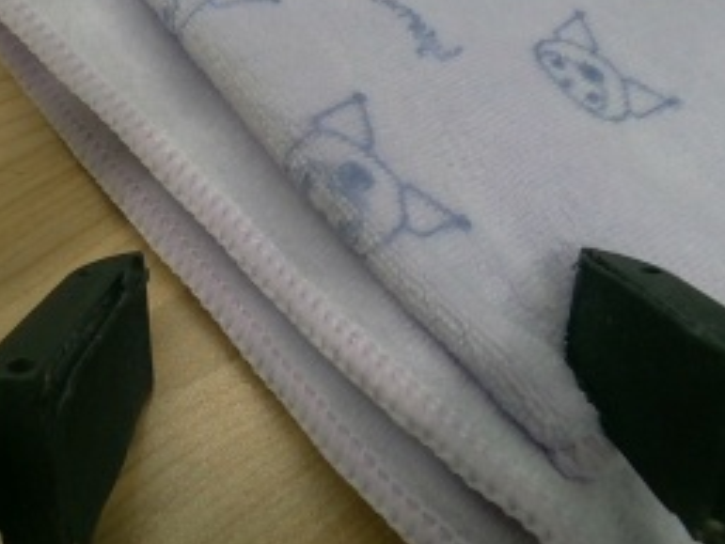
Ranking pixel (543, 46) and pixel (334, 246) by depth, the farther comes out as pixel (543, 46).
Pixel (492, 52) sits 103 mm from the camera.
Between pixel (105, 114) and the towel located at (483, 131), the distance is 60 mm.
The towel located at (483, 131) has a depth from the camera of 96 mm.
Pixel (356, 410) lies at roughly 85 mm from the camera.
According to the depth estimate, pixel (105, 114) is 94 mm from the camera.
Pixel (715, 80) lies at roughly 118 mm from the camera.
